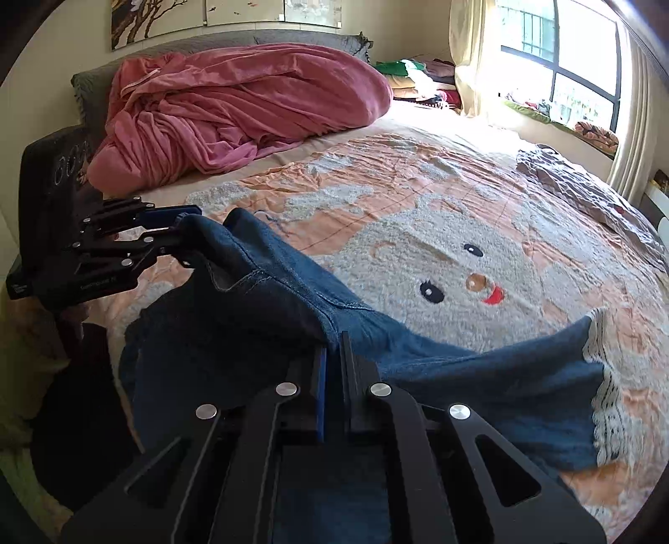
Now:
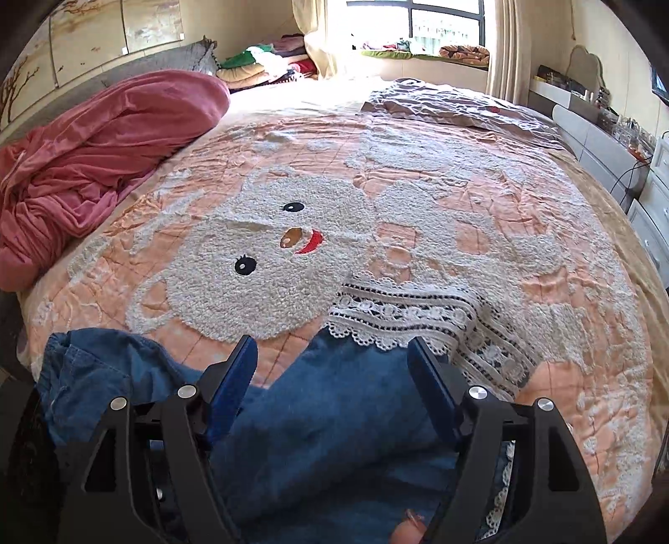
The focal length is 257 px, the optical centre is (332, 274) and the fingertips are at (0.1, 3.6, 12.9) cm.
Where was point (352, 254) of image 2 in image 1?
[527, 322]
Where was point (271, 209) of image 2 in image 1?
[453, 243]
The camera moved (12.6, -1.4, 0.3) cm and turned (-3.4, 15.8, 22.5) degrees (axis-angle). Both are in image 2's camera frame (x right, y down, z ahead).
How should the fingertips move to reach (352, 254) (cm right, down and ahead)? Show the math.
Match in image 1: (527, 322)
Lens distortion: too large to triangulate
Depth by eye ≈ 26.7 cm
Right of the camera = (x - centre x) × depth / focal length = (352 - 332) × 26.7 / 257 = 2.1 cm
Down from the camera = (y - centre y) × depth / focal length = (254 - 274) × 26.7 / 257 = -2.1 cm
Offset = (right, down, depth) - fingertips = (2.1, -2.1, 26.7) - (0.1, 3.6, 12.9) = (2.0, -5.7, 13.8) cm
Between the fingers? no
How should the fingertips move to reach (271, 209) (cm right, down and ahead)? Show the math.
Match in image 1: (453, 243)
Lens distortion: too large to triangulate
Depth by eye ≈ 34.4 cm
Right of the camera ≈ -8.5 cm
Down from the camera ≈ -9.1 cm
Offset = (right, down, depth) - fingertips = (-8.5, -9.1, 34.4) - (0.1, 3.6, 12.9) = (-8.6, -12.7, 21.5) cm
Between the fingers? no
